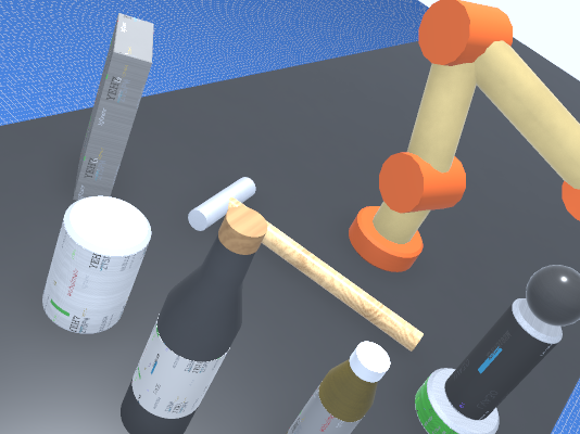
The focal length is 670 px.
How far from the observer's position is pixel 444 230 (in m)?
1.00

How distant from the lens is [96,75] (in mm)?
2494

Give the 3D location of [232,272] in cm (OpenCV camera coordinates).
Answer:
(-3.9, 3.8, 46.4)

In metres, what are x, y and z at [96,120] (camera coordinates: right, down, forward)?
(-0.196, -0.097, 0.680)

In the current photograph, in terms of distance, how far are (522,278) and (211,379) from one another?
2.010 feet

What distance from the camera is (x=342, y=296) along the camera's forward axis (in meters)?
0.78

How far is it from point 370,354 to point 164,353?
0.528 ft

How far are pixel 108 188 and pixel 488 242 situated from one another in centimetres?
58.6

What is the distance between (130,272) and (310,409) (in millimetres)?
194

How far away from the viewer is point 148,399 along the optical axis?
21.03 inches

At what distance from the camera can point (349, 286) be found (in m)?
0.78

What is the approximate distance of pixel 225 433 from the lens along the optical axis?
60.0 cm

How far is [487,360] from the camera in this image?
638 millimetres

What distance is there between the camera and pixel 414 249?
868 mm

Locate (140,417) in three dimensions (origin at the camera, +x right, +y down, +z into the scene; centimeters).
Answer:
(-12.0, 16.1, 54.8)

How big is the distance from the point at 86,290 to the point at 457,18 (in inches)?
18.80

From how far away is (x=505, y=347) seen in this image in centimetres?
62.0
